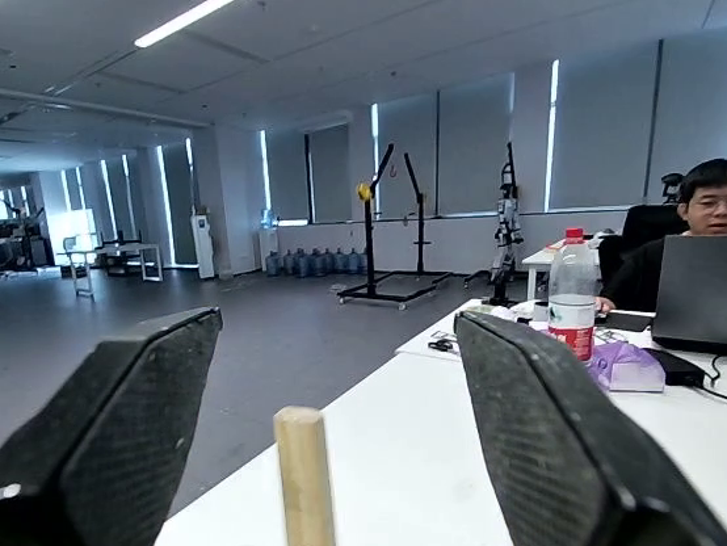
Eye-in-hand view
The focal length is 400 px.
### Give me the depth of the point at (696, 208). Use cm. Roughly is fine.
117

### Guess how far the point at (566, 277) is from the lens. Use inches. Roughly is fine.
31

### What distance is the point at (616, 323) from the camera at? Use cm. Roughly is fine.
109

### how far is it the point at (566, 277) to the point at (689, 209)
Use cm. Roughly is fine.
71

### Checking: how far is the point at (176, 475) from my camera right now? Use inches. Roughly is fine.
3

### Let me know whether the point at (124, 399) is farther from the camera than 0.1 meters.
no

